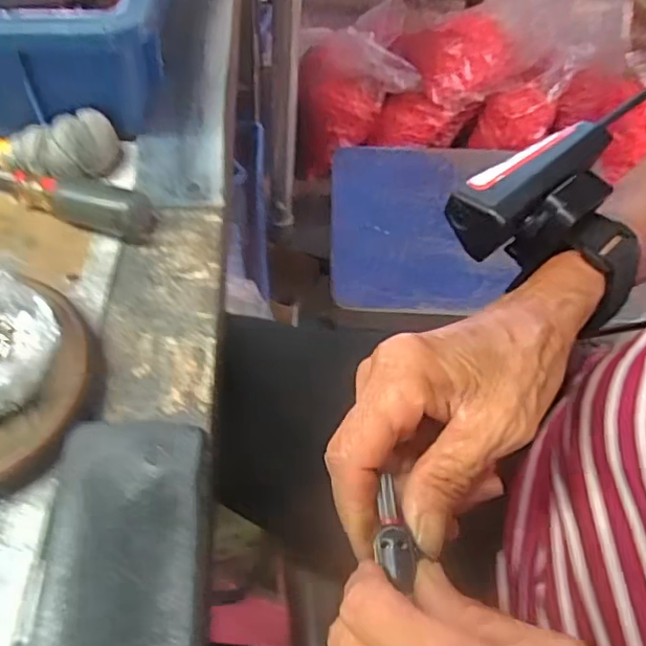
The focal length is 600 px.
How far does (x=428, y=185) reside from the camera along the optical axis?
1.15 m

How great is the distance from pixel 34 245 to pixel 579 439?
29.2cm

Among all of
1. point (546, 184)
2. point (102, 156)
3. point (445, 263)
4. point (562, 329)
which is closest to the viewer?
point (562, 329)

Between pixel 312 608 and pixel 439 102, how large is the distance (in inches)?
39.51

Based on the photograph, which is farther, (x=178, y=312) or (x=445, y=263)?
(x=445, y=263)

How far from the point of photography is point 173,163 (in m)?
0.35

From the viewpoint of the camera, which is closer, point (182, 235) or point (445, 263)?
point (182, 235)

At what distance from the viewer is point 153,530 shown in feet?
0.72

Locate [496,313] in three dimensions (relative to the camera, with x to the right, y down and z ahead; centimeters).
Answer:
(6.7, -0.2, 24.5)

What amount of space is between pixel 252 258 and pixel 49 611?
0.90 meters

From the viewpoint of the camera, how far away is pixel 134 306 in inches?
11.76

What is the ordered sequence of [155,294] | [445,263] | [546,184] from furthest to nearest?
[445,263] → [155,294] → [546,184]

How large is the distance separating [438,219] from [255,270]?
0.33 metres

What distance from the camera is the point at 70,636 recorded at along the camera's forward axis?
19.3cm

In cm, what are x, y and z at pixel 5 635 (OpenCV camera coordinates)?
(-11.9, 11.6, 20.1)

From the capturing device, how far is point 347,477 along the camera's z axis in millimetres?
212

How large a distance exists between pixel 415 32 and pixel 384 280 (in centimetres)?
52.7

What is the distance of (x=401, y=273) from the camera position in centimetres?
102.9

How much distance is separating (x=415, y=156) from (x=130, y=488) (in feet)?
3.50

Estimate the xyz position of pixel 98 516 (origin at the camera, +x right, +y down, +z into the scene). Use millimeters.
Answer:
(-88, 76, 221)

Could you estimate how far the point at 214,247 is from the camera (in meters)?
0.33

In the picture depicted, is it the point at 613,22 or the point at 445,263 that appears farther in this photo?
the point at 613,22

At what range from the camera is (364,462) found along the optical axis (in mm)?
211
